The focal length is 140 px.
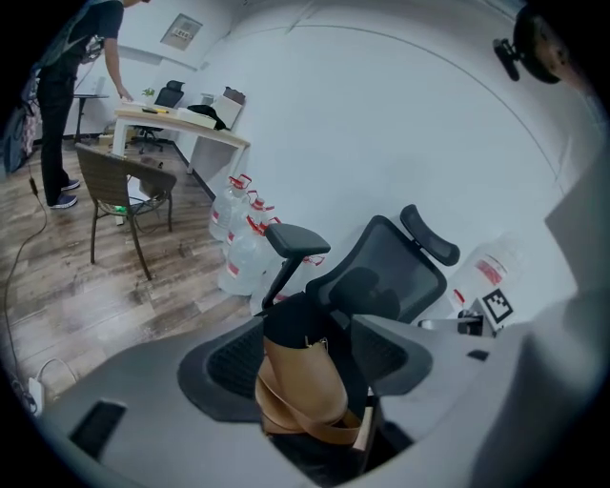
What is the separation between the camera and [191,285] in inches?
28.12

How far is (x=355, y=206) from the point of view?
2.614 ft

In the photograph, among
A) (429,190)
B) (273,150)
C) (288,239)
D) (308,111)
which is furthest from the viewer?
(273,150)

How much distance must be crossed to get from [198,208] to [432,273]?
6.267ft

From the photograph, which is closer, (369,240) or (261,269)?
(369,240)

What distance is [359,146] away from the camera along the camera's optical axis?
2.317ft

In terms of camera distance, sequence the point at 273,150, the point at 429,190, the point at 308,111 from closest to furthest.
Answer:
the point at 429,190, the point at 308,111, the point at 273,150

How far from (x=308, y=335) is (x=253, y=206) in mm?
787

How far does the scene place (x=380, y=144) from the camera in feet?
2.154

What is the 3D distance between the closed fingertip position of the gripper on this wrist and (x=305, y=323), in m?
0.456

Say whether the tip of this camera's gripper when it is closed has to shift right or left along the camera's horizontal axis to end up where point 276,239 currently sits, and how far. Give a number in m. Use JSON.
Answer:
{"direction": "left", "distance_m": 0.063}

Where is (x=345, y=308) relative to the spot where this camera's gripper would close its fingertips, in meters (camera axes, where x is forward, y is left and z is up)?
(0.517, -0.168, -0.245)

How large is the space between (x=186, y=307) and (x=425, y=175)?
148.4 cm

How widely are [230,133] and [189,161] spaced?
1310mm

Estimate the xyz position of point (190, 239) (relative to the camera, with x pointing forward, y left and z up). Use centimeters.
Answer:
(92.2, 90.5, 3.8)

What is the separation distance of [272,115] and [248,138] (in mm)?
287

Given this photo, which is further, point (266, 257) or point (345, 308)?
point (266, 257)

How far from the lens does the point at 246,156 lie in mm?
1063

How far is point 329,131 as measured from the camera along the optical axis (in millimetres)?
752

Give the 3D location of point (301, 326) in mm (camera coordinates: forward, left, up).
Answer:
(471, 22, -293)

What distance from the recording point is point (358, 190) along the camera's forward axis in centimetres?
76.9

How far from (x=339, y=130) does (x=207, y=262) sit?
1.240m

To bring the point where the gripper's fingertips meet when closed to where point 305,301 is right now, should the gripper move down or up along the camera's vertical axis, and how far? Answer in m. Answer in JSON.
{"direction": "down", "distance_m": 0.196}

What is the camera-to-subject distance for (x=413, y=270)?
62.5cm

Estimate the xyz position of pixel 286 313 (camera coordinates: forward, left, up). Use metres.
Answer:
(0.471, 0.075, -0.241)

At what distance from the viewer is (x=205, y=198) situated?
4.496 ft

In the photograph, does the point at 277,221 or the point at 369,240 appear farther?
the point at 277,221
